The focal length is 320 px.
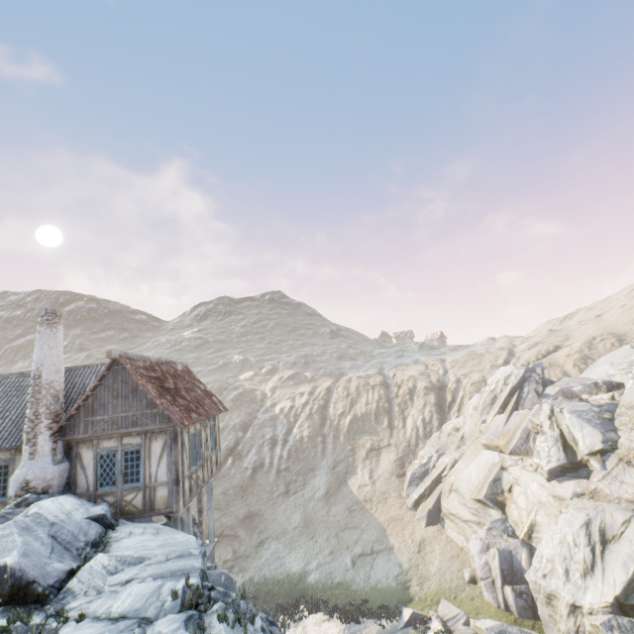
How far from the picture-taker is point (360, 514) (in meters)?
28.0

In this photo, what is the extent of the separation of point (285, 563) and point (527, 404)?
23077mm

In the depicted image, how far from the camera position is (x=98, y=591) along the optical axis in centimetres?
680

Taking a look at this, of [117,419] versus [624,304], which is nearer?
[117,419]

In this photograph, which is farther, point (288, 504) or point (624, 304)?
point (624, 304)

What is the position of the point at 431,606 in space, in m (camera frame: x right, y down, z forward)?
(6.56, 16.62, 18.19)

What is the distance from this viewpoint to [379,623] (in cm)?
1761

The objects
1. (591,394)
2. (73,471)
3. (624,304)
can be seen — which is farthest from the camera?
(624,304)

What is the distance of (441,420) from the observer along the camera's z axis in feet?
124

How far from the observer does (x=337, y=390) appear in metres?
51.6

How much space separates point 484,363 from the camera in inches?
1930

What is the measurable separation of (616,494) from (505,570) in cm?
732

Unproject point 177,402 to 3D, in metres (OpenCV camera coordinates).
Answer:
(-5.78, 3.56, 13.16)

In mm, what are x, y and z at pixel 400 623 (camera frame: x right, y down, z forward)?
(4605, 16865, 17438)

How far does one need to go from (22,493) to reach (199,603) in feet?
28.2

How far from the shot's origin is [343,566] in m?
22.8

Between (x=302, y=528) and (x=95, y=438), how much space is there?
2197 cm

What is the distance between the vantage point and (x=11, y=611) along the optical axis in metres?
6.14

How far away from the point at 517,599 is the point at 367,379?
3614 centimetres

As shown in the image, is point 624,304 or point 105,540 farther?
point 624,304

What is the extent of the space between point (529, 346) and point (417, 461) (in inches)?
1264

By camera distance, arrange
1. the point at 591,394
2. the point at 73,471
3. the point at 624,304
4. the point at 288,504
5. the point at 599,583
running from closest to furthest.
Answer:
1. the point at 73,471
2. the point at 599,583
3. the point at 591,394
4. the point at 288,504
5. the point at 624,304

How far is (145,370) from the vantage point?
517 inches
